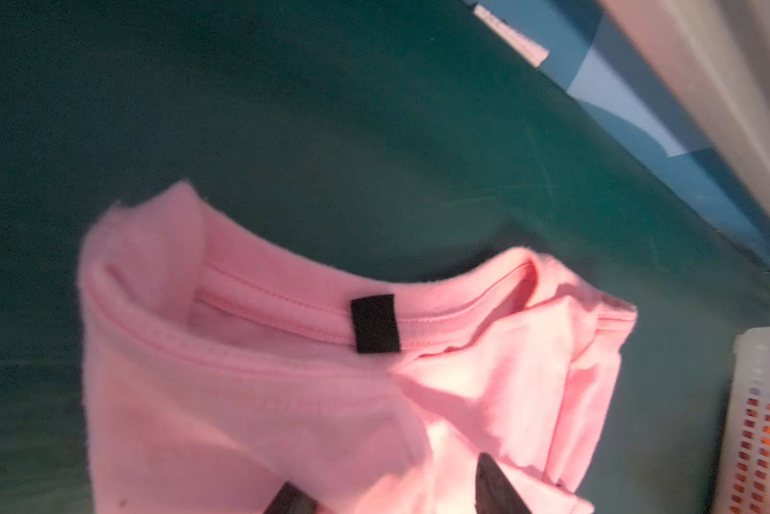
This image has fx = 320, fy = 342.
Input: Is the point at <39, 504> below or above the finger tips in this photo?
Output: In the photo, the point at <39, 504> is below the finger tips.
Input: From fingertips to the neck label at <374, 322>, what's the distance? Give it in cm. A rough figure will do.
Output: The neck label at <374, 322> is 4 cm away.
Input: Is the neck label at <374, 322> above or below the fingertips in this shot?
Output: The neck label at <374, 322> appears above the fingertips in the shot.
